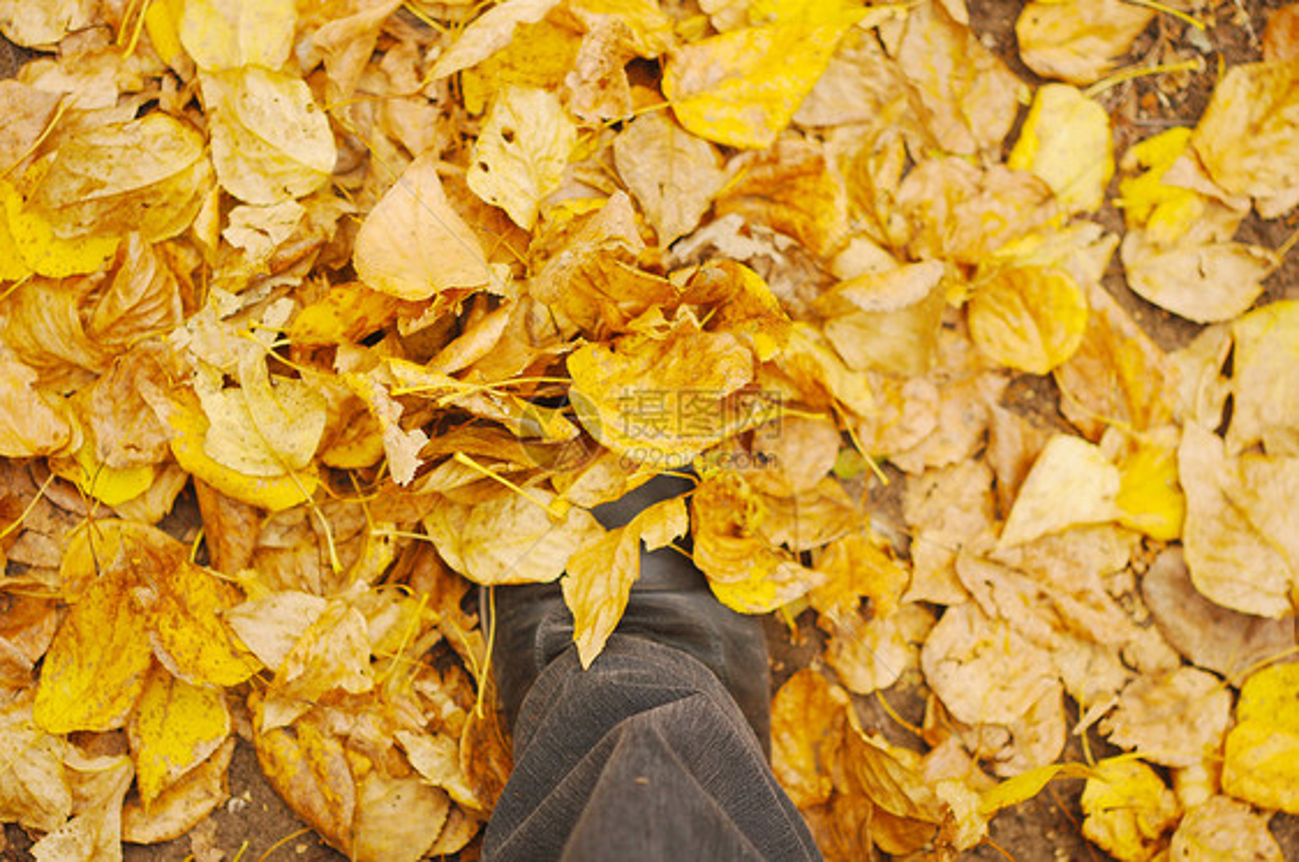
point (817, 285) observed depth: 50.6 cm
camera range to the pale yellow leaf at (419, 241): 43.4 cm
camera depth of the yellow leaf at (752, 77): 48.4 cm
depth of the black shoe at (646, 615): 47.3 cm
